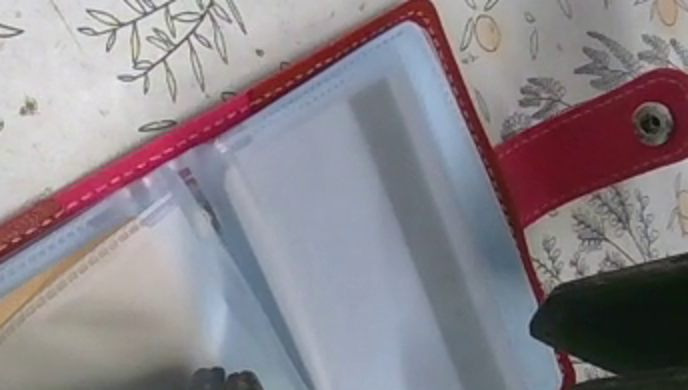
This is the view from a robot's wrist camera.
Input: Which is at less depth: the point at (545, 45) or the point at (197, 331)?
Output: the point at (197, 331)
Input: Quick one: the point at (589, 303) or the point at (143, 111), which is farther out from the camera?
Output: the point at (589, 303)
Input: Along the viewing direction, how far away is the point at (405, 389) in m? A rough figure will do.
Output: 0.17 m
